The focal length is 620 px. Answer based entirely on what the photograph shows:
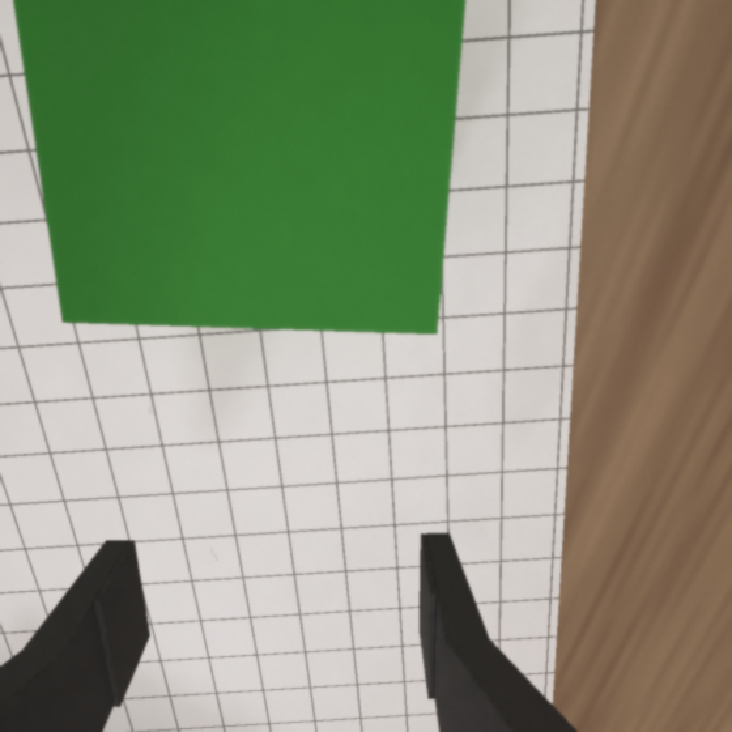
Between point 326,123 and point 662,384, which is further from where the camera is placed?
point 662,384

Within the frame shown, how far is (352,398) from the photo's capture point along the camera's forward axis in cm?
11.7

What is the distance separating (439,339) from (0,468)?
89 millimetres

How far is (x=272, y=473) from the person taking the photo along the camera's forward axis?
0.123m

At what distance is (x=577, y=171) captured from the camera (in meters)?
0.102

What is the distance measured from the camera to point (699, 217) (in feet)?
0.348

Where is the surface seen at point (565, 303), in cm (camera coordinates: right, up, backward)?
(3.6, 1.1, -11.0)

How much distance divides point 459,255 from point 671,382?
4.9 cm

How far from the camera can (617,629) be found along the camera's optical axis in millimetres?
140

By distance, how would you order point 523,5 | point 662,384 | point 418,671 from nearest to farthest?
1. point 523,5
2. point 662,384
3. point 418,671

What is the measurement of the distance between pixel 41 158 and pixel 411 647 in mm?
123

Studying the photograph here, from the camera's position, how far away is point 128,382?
115 millimetres

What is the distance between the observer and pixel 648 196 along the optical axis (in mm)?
105

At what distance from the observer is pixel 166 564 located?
131 millimetres

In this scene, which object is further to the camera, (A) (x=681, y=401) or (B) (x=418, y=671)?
(B) (x=418, y=671)

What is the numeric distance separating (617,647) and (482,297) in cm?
9.2

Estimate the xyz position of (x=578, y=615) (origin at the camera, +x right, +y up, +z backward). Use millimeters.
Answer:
(48, -56, -139)
